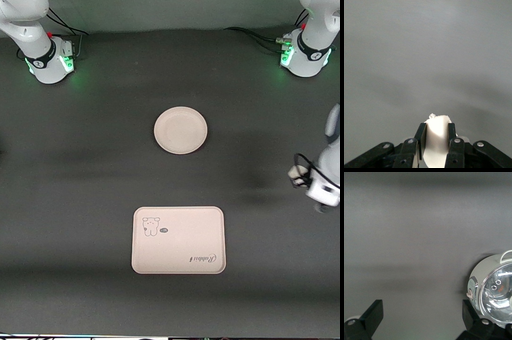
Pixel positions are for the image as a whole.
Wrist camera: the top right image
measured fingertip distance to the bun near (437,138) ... 2.1 cm.
